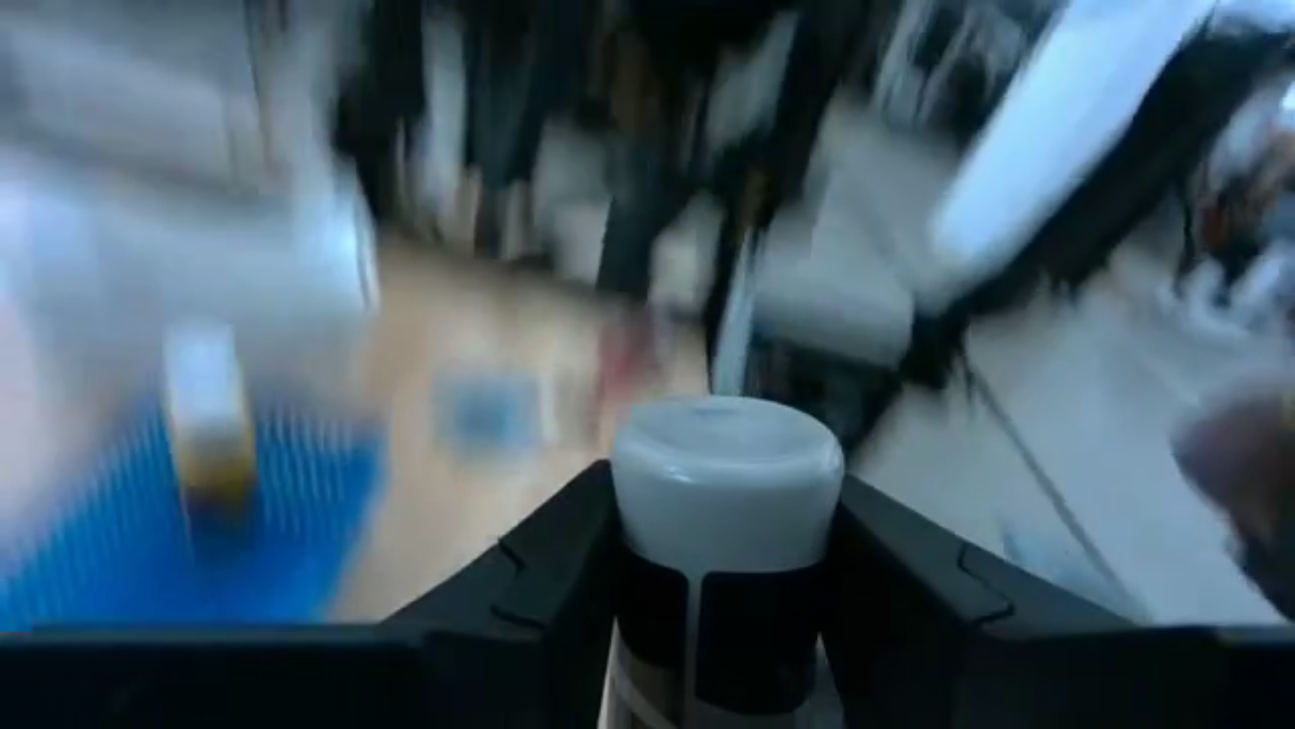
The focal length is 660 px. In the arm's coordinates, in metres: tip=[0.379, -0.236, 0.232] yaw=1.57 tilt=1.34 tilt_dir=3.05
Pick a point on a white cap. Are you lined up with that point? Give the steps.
White cap: at (727, 531)
Spot straight below the gripper: (714, 485)
Error right in the picture ≈ -0.006 m
Error up in the picture ≈ -0.024 m
Picture right, in the arm's axes = (cos(yaw), sin(yaw)) = (cos(1.57), sin(1.57)) = (0.001, 1.000)
Picture up, in the arm's axes = (-sin(yaw), cos(yaw)) = (-1.000, 0.001)
Move = error right · picture right + error up · picture up = -0.006 · (0.001, 1.000) + (-0.024) · (-1.000, 0.001) = (0.024, -0.006) m
New position = tip + move = (0.379, -0.236) + (0.024, -0.006) = (0.403, -0.242) m
Length of the move = √(0.024² + (-0.006)²) = 0.025 m
Lined up (within 0.02 m)? 0.025 ≥ 0.02, so no
